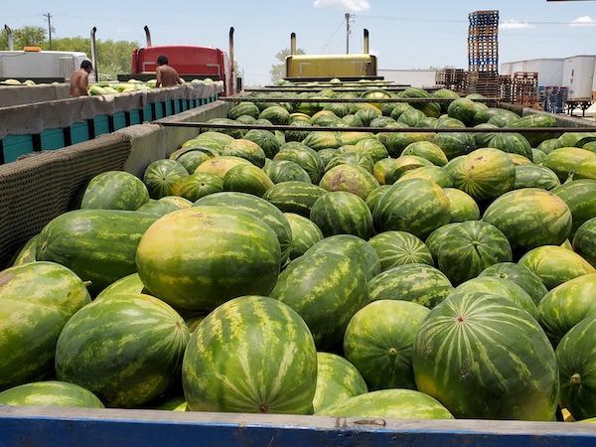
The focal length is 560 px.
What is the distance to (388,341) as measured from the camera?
2205 mm

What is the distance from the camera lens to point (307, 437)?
4.11 feet

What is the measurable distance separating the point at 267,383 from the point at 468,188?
10.1 ft

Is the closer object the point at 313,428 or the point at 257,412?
the point at 313,428

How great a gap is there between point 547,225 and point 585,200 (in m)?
0.51

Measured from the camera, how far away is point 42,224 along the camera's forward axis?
2.89m

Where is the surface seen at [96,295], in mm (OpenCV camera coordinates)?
(-869, 311, 2432)

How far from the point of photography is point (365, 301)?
2490mm

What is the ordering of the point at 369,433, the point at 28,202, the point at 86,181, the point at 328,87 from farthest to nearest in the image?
the point at 328,87
the point at 86,181
the point at 28,202
the point at 369,433

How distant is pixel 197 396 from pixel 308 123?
6225 mm

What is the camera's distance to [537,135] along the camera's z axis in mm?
6129

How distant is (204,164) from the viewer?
179 inches

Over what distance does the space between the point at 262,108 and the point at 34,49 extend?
1774 centimetres

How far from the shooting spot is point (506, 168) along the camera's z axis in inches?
163

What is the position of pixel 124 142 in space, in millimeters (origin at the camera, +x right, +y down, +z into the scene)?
(-1229, -574, 3992)

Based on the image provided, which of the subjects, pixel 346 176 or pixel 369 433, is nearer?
pixel 369 433

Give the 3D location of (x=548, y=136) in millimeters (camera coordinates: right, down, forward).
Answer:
(2746, -951, 6164)

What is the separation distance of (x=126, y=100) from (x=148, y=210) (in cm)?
324

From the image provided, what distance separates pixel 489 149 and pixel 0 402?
3.77 metres

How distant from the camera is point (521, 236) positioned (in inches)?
134

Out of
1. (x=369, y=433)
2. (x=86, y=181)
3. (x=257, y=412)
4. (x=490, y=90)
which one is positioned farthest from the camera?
(x=490, y=90)

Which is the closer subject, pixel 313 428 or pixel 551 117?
pixel 313 428

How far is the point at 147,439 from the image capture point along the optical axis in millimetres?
1264
